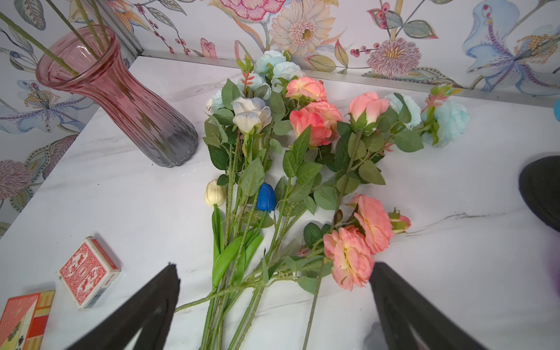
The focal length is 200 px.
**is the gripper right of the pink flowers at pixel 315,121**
No

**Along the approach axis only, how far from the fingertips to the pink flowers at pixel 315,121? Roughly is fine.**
Approx. 23 cm

